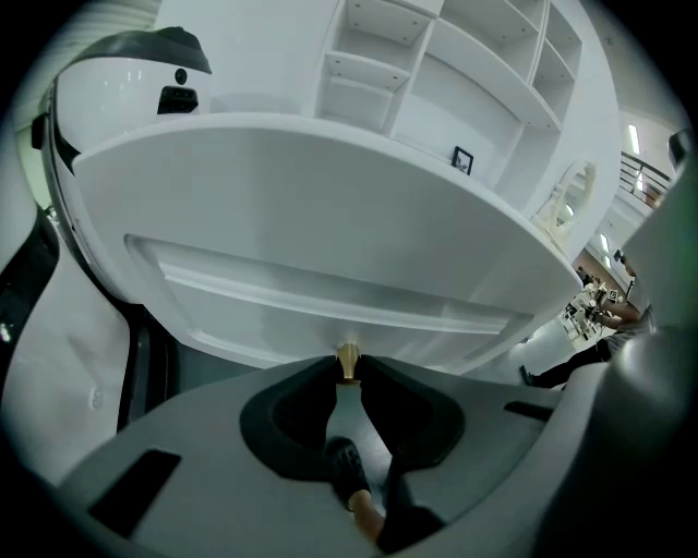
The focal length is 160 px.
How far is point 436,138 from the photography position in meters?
0.592

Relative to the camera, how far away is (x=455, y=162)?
0.657 metres

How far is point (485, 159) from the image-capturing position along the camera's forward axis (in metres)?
0.621

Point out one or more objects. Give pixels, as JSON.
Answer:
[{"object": "small brass knob", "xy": [347, 355]}]

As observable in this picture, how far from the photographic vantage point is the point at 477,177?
0.694m
